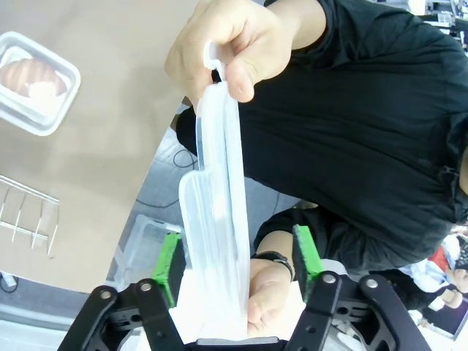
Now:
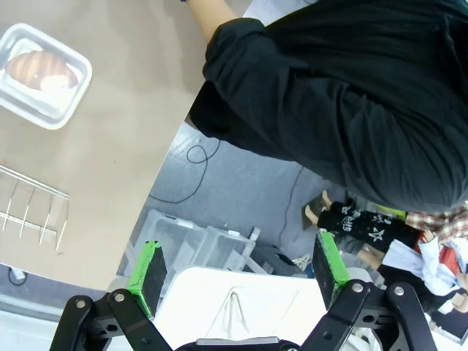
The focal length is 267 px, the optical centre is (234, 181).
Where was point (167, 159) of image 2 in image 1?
[153, 164]
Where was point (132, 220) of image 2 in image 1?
[121, 224]
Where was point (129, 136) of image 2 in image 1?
[116, 141]
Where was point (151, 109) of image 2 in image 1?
[138, 115]
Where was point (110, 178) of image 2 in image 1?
[99, 182]
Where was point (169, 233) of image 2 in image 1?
[157, 238]
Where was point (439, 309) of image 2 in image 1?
[430, 306]
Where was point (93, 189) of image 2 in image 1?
[82, 193]
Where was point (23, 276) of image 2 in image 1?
[14, 283]
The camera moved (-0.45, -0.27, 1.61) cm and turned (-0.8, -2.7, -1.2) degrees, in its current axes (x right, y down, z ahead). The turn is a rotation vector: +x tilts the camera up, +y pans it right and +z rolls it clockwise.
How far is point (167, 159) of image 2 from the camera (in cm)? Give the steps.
Match in image 1: (153, 164)
Lens distortion: small
With the camera's turn undone = (153, 164) rotated by (0.8, 2.7, 1.2) degrees = (167, 159)
Parallax in x = 167 - 167 = 0 px, too small to triangulate
Estimated depth ~ 149.8 cm
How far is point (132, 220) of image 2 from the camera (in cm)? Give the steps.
Match in image 1: (121, 224)
Lens distortion: too large to triangulate
Estimated depth ~ 55.4 cm
